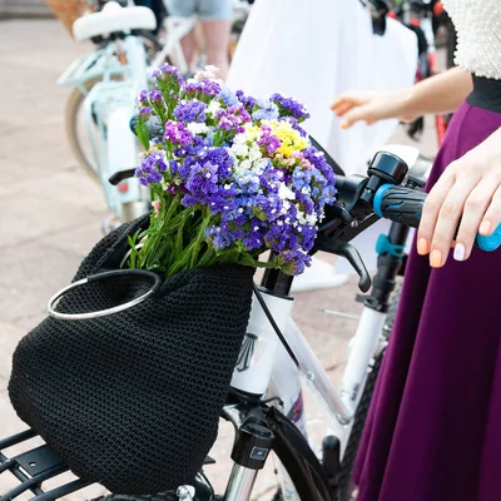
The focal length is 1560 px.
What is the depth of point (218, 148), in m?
1.581
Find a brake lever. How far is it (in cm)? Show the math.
Location: (348, 256)
Endpoints: (318, 239), (371, 282)
Apparent size = √((371 − 318)² + (282 − 239)²) = 68 px
True size ≈ 7.3 cm
Depth = focal length × true size / apparent size = 1560 × 7.3 / 68 = 167.5 cm
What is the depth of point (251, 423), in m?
1.813
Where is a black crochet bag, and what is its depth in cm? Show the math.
Location: (134, 371)
Endpoints: (67, 464), (219, 266)
Apparent size = √((219 − 67)² + (464 − 266)²) = 250 px
True size ≈ 25.6 cm
Depth = focal length × true size / apparent size = 1560 × 25.6 / 250 = 159.7 cm
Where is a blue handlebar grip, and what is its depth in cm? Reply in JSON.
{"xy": [412, 211], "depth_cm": 162.1}
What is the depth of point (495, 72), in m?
1.880
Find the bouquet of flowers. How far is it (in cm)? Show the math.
Location: (227, 178)
Endpoints: (154, 75), (294, 273)
Apparent size = √((294 − 154)² + (273 − 75)²) = 242 px
True size ≈ 25.1 cm
Depth = focal length × true size / apparent size = 1560 × 25.1 / 242 = 161.8 cm
